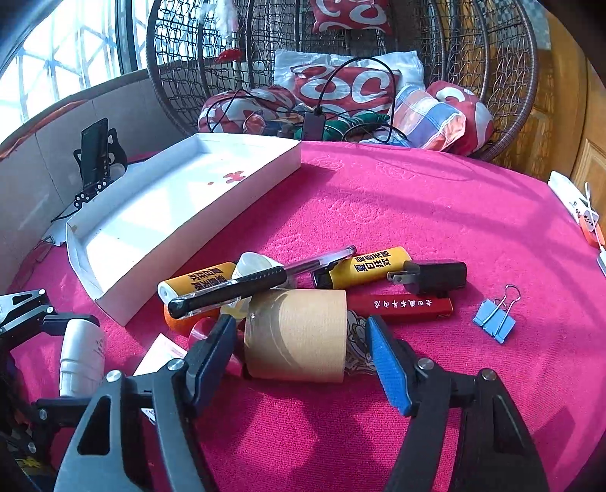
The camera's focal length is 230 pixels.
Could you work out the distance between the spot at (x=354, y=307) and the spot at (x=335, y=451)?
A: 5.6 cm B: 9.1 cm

B

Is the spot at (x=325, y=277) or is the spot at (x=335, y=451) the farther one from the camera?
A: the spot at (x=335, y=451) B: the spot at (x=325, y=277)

B

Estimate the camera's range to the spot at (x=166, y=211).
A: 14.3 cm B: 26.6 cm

B

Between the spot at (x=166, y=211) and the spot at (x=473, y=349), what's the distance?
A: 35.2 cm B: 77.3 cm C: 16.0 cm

A

